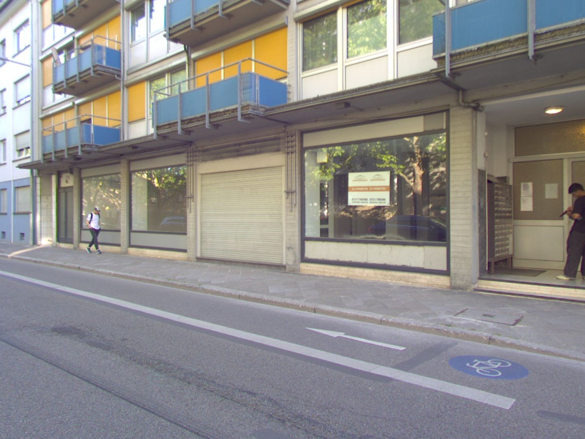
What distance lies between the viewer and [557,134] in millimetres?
9158

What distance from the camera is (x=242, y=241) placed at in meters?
11.8

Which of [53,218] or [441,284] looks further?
[53,218]

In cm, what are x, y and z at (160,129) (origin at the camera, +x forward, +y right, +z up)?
(1174, -364, 241)

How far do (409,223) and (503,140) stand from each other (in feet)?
18.7

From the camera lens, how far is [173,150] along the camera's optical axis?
44.6 ft

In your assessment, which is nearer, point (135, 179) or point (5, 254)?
point (135, 179)

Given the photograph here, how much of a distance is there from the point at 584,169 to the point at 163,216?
1749cm

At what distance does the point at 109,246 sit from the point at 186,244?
4853 millimetres

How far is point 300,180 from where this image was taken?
10469mm

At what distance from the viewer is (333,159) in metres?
12.1

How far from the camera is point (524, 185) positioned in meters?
9.57

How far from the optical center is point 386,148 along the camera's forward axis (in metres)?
10.3

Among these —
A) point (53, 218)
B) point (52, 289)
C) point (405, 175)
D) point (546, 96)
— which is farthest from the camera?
point (53, 218)

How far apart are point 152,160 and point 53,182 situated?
9.63 metres

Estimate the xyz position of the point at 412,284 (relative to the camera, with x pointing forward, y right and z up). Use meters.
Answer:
(8.64, 2.36, -1.24)

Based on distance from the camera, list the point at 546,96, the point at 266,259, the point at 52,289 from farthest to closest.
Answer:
1. the point at 266,259
2. the point at 52,289
3. the point at 546,96

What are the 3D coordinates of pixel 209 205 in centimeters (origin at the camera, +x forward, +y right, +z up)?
(1263, -243, 41)

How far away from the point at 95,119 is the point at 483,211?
15054mm

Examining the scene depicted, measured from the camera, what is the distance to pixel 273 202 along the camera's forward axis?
11083mm

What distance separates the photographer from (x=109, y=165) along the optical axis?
16.5 meters

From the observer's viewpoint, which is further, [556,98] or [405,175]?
[405,175]

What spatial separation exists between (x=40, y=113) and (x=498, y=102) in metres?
20.7
